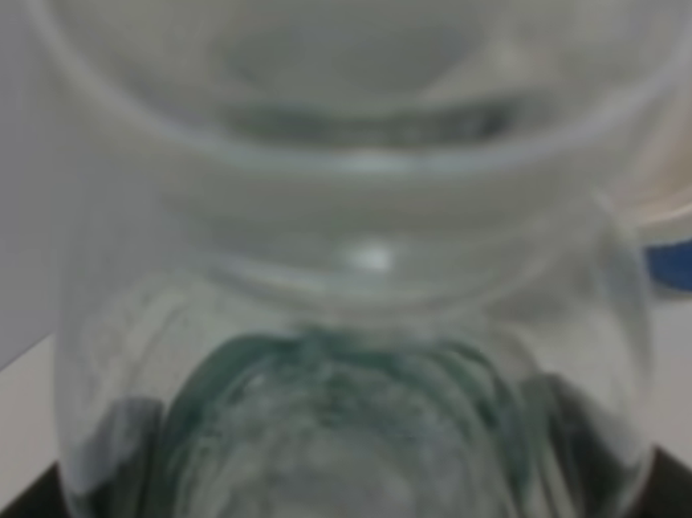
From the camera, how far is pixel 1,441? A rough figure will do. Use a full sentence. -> The depth of pixel 1,441 is 46 centimetres.
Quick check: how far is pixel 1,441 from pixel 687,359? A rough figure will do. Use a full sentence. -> Between pixel 1,441 and pixel 687,359, the distance is 37 centimetres.
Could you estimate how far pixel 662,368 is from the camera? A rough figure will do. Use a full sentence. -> From where the picture was taken, pixel 662,368 is about 25 centimetres away.
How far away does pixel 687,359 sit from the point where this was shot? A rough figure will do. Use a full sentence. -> Pixel 687,359 appears at a camera distance of 25 centimetres.
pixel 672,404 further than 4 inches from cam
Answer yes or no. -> yes
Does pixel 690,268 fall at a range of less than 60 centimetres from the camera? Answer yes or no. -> yes
